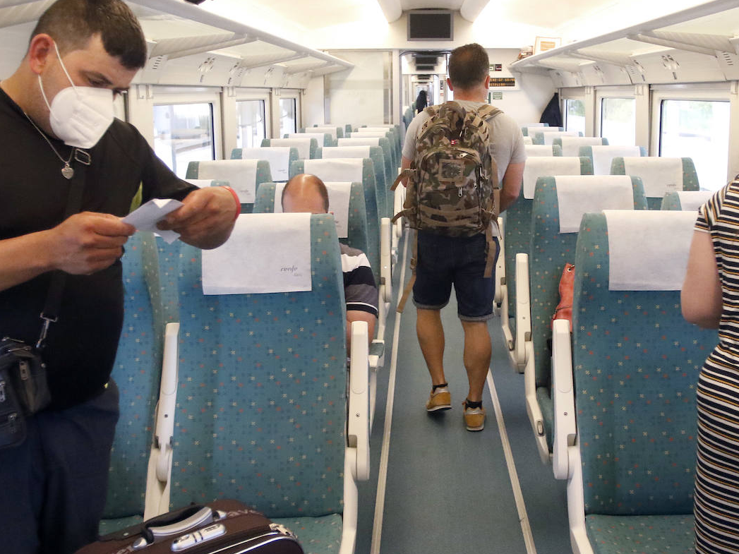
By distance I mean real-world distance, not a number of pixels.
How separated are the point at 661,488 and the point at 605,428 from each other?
0.24 metres

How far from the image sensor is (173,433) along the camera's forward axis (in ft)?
8.00

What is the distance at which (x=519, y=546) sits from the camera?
3.13 m

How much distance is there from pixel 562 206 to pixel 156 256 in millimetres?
1816

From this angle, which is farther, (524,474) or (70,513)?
(524,474)

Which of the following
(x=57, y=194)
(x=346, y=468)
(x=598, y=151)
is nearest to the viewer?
(x=57, y=194)

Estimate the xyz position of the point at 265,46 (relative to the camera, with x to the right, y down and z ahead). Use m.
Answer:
(-1.00, -2.21, 7.55)

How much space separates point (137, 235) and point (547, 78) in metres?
12.8

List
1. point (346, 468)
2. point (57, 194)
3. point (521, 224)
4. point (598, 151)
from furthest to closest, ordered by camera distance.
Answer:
point (598, 151)
point (521, 224)
point (346, 468)
point (57, 194)

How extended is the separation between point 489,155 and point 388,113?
11.1m

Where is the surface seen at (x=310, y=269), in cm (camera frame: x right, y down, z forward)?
(-18, -2, 244)

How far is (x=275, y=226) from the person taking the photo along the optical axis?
2431 mm

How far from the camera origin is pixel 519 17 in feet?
43.0

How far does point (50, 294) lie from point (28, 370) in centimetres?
15

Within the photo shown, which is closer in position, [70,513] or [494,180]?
[70,513]

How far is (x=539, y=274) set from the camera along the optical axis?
3.50 metres

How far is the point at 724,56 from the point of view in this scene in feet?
19.7

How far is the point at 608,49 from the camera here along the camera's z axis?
26.3ft

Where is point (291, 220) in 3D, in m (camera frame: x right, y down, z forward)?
(-0.24, -0.18, 2.45)

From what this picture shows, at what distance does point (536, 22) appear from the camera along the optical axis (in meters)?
13.4

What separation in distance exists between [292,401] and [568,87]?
12.3 metres

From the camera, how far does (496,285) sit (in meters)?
5.01

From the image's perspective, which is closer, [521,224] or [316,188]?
[316,188]
